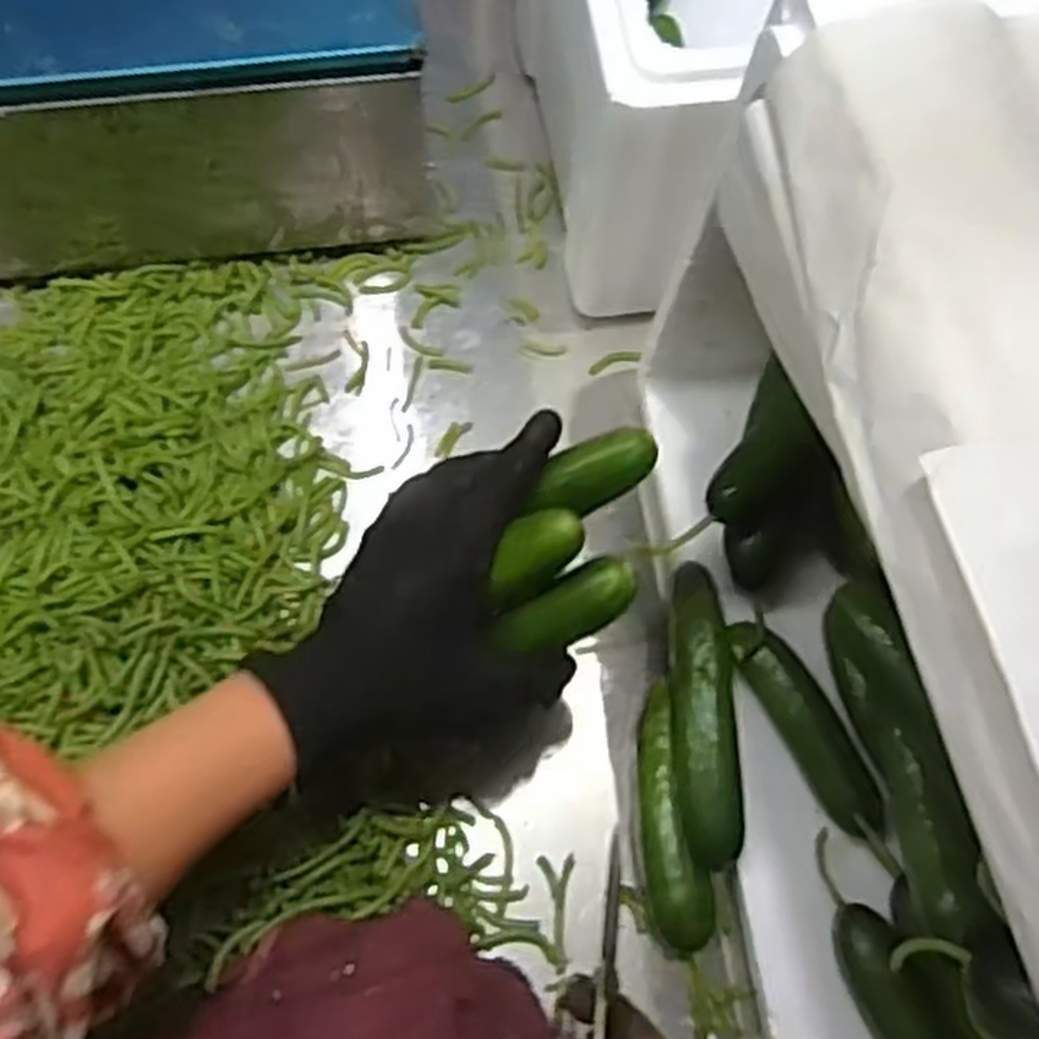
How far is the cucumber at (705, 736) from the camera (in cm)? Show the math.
Opposite edges: (693, 562), (716, 872)
True size ~ 15.4 cm
Size in pixels = sqrt((716 - 693)**2 + (872 - 562)**2) = 311 px
Focal length ~ 980 px
Depth = focal length * true size / size in pixels = 980 * 15.4 / 311 = 48.5 cm
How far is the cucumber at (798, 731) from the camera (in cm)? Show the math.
Opposite edges: (744, 621), (876, 839)
True size ~ 12.5 cm
Size in pixels = sqrt((876 - 744)**2 + (839 - 621)**2) = 255 px
Depth = focal length * true size / size in pixels = 980 * 12.5 / 255 = 48.0 cm
